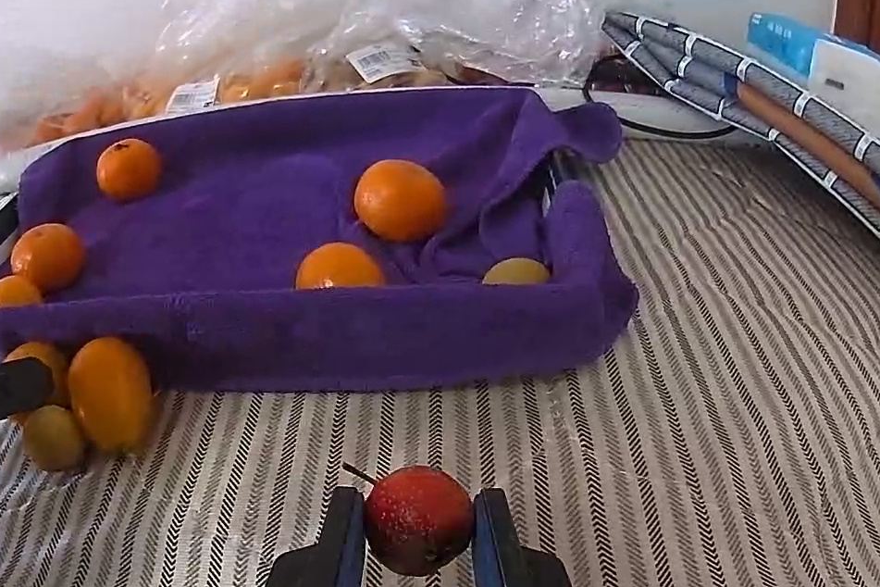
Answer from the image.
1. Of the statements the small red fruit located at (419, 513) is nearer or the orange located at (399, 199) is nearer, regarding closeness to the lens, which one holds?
the small red fruit is nearer
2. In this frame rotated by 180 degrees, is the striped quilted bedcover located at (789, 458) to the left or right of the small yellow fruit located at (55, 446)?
left
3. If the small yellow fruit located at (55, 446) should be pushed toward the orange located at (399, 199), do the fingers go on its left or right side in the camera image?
left
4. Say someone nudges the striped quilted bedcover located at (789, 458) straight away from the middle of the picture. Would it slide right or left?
right
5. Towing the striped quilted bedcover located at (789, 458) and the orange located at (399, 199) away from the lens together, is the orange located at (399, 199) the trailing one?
no
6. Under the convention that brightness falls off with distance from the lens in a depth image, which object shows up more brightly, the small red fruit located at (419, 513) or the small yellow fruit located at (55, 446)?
the small red fruit
